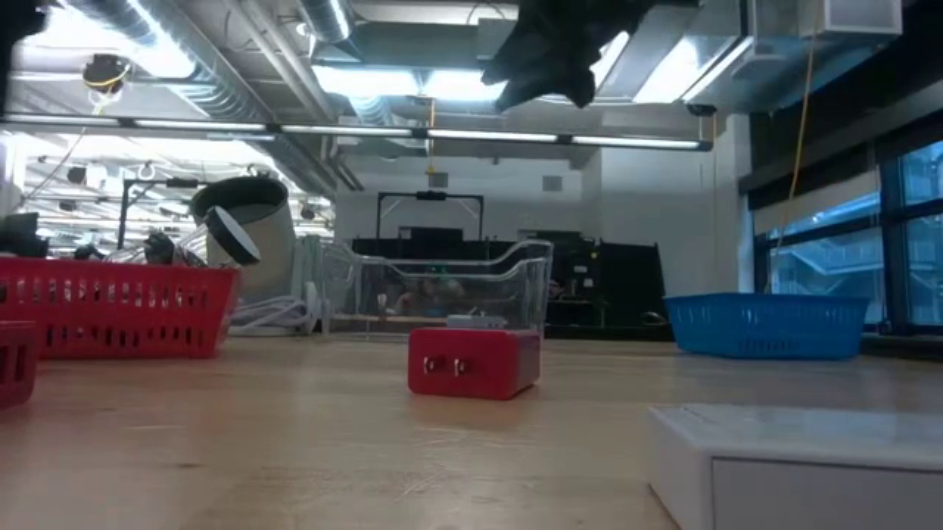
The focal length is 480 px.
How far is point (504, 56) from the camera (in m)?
0.41
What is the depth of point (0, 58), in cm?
21.5
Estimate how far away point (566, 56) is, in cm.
46.2
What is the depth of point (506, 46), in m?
0.41
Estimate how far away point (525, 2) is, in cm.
39.7
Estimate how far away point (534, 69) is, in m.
0.47
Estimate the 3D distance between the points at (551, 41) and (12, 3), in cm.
32.8
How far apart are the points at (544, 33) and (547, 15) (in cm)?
2.2
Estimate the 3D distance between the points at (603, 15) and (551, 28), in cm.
6.1
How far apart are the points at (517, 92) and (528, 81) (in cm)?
1.4
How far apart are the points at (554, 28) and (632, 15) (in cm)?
9.0
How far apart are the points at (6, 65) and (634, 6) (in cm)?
41.6
